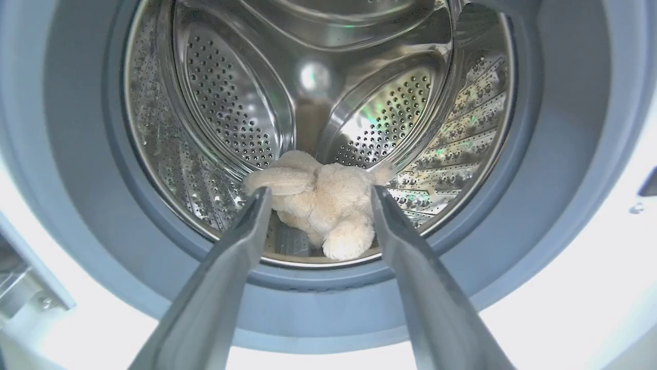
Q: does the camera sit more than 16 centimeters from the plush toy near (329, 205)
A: Yes.
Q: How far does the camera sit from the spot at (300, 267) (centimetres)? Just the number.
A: 28.5
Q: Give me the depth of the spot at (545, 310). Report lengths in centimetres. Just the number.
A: 20.9
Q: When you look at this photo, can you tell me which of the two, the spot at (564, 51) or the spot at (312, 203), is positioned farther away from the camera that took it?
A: spot at (312, 203)
